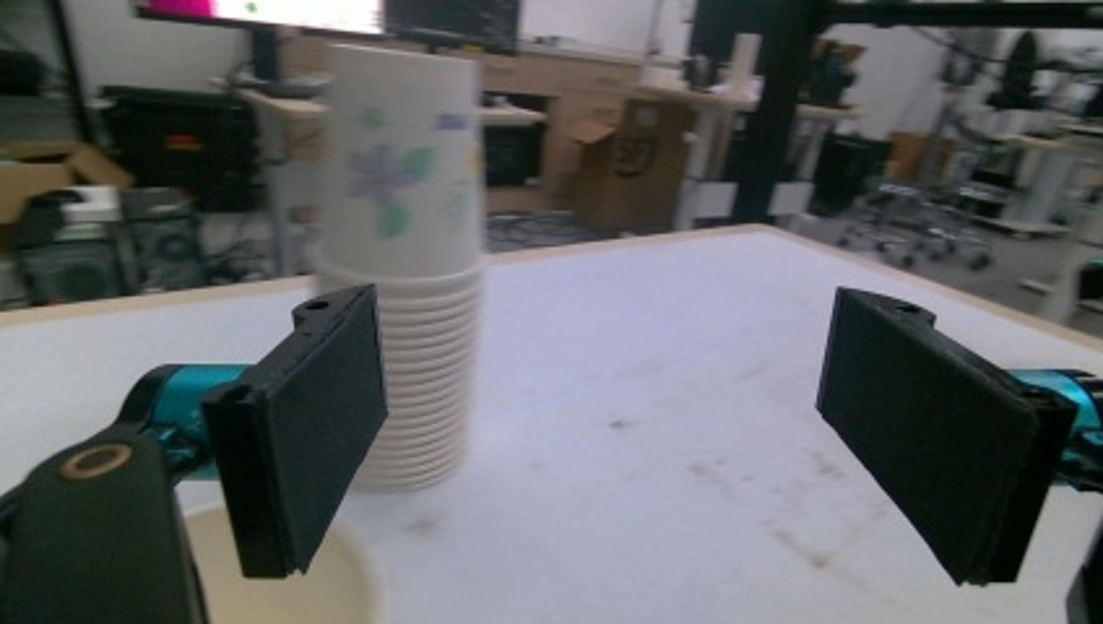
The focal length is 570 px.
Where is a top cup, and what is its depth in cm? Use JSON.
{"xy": [404, 123], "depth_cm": 19.5}
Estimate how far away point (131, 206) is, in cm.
144.1
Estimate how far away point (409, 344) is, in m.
0.22
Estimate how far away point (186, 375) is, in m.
0.08
